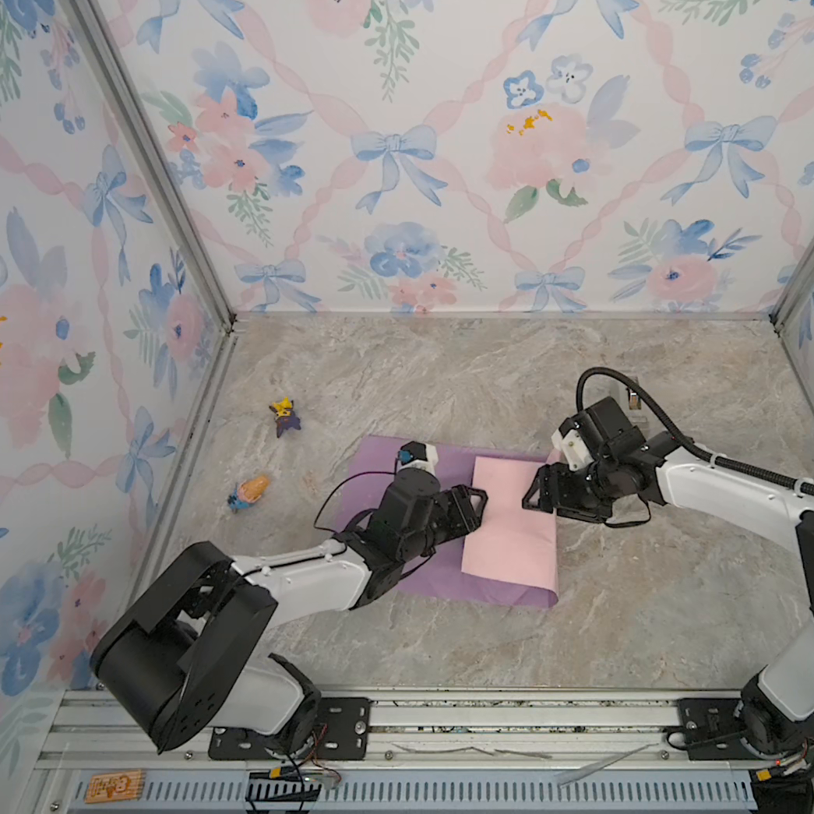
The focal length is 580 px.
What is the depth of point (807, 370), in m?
1.21
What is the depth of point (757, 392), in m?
1.13
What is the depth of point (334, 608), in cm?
61.1
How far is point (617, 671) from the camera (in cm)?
80.5
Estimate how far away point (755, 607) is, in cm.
86.3
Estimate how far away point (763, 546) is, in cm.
92.6
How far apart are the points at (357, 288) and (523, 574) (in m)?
0.71
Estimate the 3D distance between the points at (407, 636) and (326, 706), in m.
0.14
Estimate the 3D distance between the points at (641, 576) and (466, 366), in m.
0.50
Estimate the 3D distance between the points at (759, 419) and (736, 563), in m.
0.30
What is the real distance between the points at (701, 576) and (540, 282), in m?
0.64
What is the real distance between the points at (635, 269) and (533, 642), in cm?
75.1
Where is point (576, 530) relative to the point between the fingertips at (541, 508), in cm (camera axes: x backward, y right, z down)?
-3.7, 6.1, 4.4
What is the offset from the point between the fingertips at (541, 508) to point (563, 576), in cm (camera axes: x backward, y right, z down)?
1.4, 3.2, 10.1
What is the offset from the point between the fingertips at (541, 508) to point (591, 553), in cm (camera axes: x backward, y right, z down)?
-1.0, 8.0, 7.3
